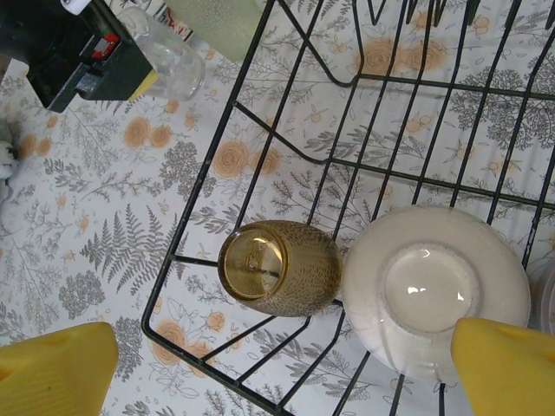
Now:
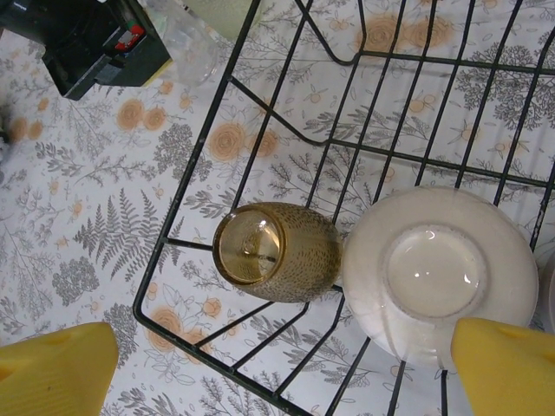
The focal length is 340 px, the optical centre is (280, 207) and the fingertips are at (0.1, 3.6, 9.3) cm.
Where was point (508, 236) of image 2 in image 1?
[500, 254]
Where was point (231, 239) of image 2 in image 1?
[235, 256]
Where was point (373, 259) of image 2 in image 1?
[371, 275]
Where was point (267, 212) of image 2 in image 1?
[270, 231]
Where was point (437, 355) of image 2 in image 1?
[434, 369]
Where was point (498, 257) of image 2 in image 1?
[490, 275]
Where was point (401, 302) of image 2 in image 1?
[399, 318]
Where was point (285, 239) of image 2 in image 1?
[288, 256]
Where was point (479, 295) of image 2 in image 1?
[472, 312]
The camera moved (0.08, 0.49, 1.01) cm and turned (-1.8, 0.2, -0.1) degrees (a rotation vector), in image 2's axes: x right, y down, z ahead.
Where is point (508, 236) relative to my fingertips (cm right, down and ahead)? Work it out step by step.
Match in image 1: (500, 254)
Lens distortion: small
Corrected for the turn = (500, 254) rotated by (1.8, -0.2, 0.1) degrees = (497, 243)
Shift in x = 497 - 508 = -11 px
Pixels from centre = 497 - 280 = 217 px
Depth = (focal length · move right - pixels from centre · move ahead) / shift = (340 · 0.08 - 217 · 1.01) / (-11) = (27.2 - 219.17) / (-11) = -191.97 / (-11) = 17.5 cm
Right of the camera ≈ 11.9 cm
Down from the camera ≈ 1.5 cm
From the fingertips = (right, down, depth) - fingertips = (11.9, 1.5, 17.5) - (0.1, 3.6, 9.3) = (11.8, -2.1, 8.2) cm
Between the fingers? no
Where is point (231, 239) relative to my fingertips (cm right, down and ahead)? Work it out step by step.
Match in image 1: (235, 256)
Lens distortion: small
Corrected for the turn = (235, 256) rotated by (1.8, -0.2, 0.1) degrees = (234, 245)
Shift in y = 245 - 239 = 6 px, too small to triangulate
Depth ≈ 20.7 cm
Right of the camera = (x - centre x) · depth / focal length = (231 - 280) · 20.7 / 340 = -3.0 cm
Down from the camera = (y - centre y) · depth / focal length = (239 - 207) · 20.7 / 340 = 1.9 cm
From the fingertips = (right, down, depth) - fingertips = (-3.0, 1.9, 20.7) - (0.1, 3.6, 9.3) = (-3.1, -1.7, 11.4) cm
Between the fingers? no
